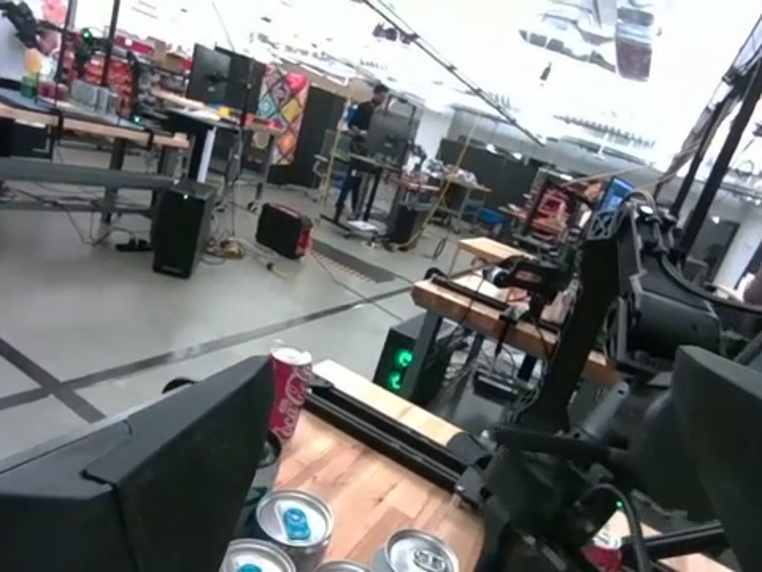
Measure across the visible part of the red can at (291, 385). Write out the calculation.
Real size ≈ 12.5 cm
Edge pixels: (291, 348), (291, 436)
Size in the image = 436 - 348 = 88 px
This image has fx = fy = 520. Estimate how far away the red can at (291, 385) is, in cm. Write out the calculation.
Distance from the camera = focal length × real size / size in the image = 520 × 12.5 / 88 = 73.9 cm
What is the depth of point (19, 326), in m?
2.406
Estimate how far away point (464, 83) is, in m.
5.328
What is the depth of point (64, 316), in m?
2.617
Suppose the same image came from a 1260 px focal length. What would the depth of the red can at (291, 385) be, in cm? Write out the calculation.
Distance from the camera = focal length × real size / size in the image = 1260 × 12.5 / 88 = 179.0 cm
